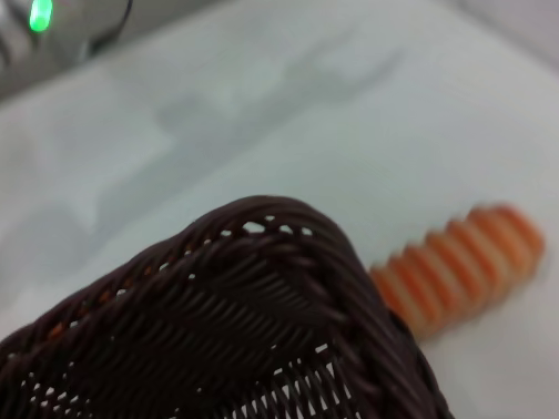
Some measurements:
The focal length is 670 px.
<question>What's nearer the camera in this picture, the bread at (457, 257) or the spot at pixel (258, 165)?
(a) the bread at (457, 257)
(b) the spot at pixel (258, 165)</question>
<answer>a</answer>
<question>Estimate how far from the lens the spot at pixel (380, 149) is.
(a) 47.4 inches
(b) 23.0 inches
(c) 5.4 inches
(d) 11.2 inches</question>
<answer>b</answer>
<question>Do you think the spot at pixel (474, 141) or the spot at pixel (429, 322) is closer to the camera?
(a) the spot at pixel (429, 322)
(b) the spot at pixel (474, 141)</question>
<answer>a</answer>
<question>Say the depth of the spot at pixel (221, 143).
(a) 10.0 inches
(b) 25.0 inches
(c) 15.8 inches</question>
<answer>b</answer>
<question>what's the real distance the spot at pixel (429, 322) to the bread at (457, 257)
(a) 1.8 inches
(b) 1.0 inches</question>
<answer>a</answer>
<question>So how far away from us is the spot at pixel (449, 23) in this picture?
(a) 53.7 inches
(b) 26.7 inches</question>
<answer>b</answer>
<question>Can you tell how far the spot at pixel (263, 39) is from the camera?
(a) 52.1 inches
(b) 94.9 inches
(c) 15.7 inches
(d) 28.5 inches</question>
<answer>d</answer>
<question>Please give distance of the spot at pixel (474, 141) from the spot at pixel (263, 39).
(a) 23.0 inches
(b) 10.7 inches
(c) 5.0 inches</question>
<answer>b</answer>
